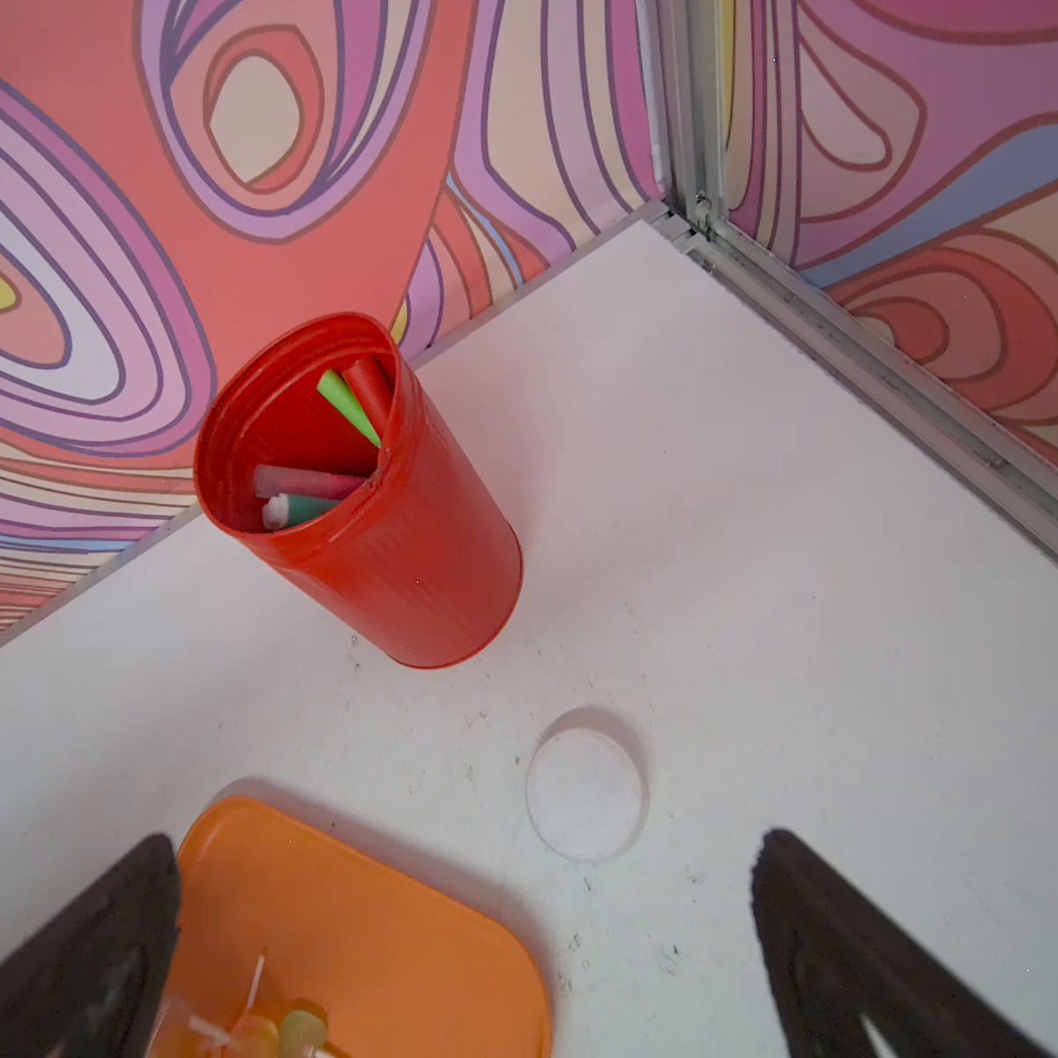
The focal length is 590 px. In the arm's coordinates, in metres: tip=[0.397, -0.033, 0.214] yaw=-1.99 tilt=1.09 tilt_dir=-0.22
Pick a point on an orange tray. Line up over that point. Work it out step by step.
Orange tray: pixel (414, 975)
Where the gripper would land: (641, 920)
Gap right in the image ≈ -0.105 m
Gap up in the image ≈ -0.019 m
Image right, in the arm's axes = (cos(yaw), sin(yaw)) = (cos(-1.99), sin(-1.99)) = (-0.407, -0.913)
Image up, in the arm's axes = (-sin(yaw), cos(yaw)) = (0.913, -0.407)
Move = gap right × image right + gap up × image up = -0.105 × (-0.407, -0.913) + (-0.019) × (0.913, -0.407) = (0.025, 0.104) m
Target = tip + move = (0.397, -0.033) + (0.025, 0.104) = (0.422, 0.071) m
Length of the move = √(0.025² + 0.104²) = 0.107 m
Already lined up (within 0.02 m)? 0.107 ≥ 0.02, so no
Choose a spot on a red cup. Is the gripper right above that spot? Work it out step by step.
Red cup: pixel (408, 560)
Where the gripper would land: (641, 920)
Gap right in the image ≈ -0.068 m
Gap up in the image ≈ 0.121 m
Image right, in the arm's axes = (cos(yaw), sin(yaw)) = (cos(-1.99), sin(-1.99)) = (-0.407, -0.913)
Image up, in the arm's axes = (-sin(yaw), cos(yaw)) = (0.913, -0.407)
Move = gap right × image right + gap up × image up = -0.068 × (-0.407, -0.913) + 0.121 × (0.913, -0.407) = (0.138, 0.013) m
Target = tip + move = (0.397, -0.033) + (0.138, 0.013) = (0.535, -0.020) m
Length of the move = √(0.138² + 0.013²) = 0.139 m
Lined up (within 0.02 m)? 0.139 ≥ 0.02, so no
